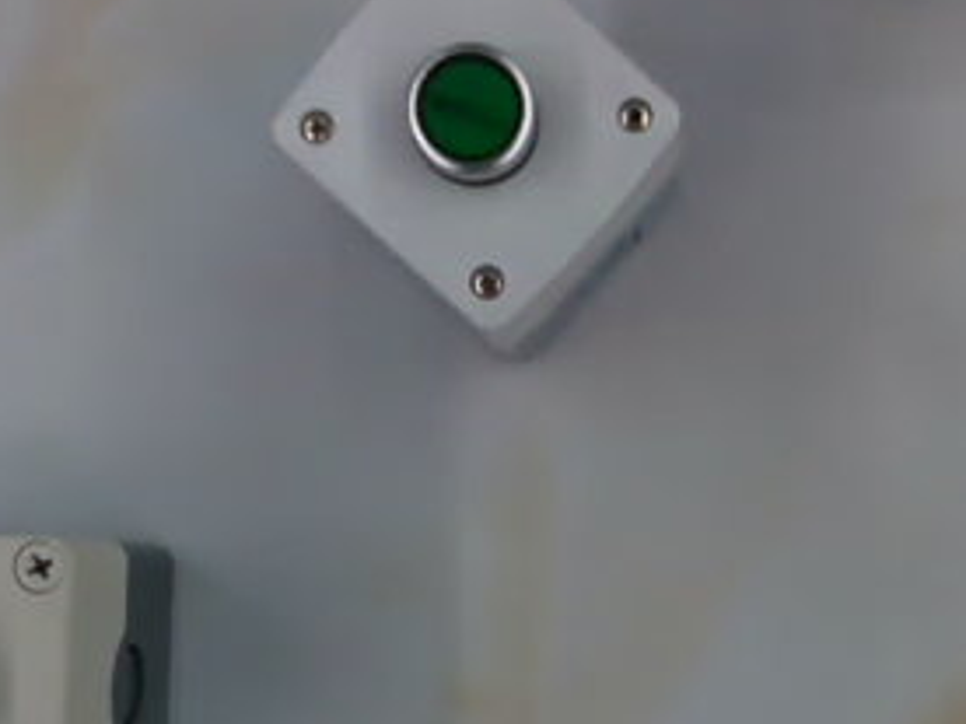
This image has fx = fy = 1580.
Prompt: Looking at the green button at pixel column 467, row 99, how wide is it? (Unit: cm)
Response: Probably around 2.4 cm.

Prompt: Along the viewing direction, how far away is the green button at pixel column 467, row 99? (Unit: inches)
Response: 14.1 in or so.

